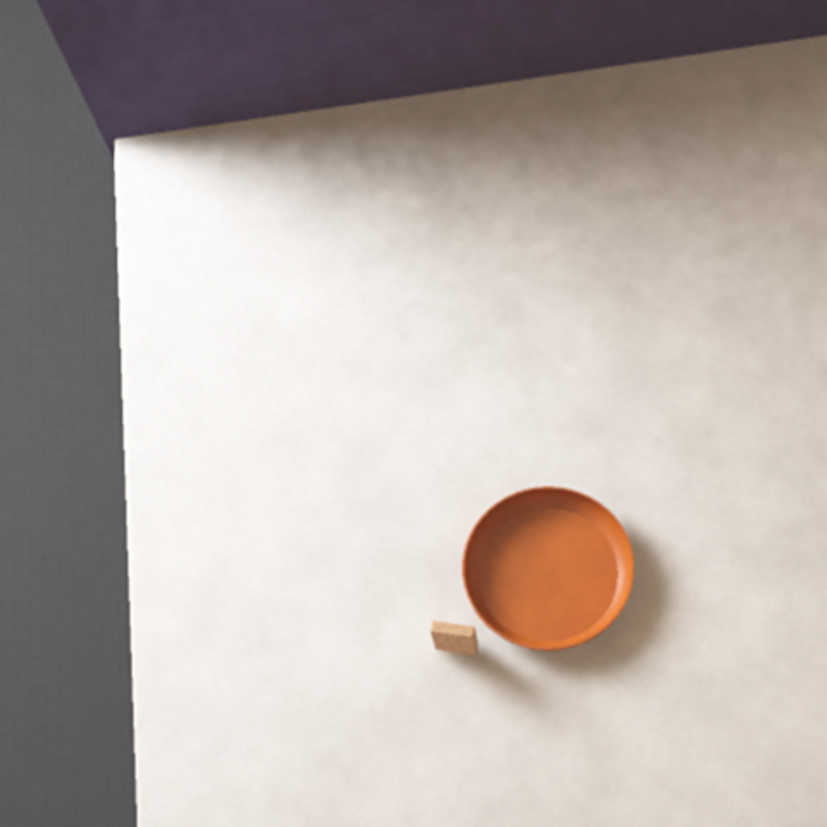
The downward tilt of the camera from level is 63 degrees.
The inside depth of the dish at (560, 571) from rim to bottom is 0.8 inches.
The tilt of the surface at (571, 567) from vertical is 90 degrees.
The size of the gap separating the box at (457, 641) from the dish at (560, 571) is 0.5 inches.
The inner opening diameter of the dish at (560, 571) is 5.6 inches.
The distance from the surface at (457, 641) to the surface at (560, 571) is 4.6 inches.
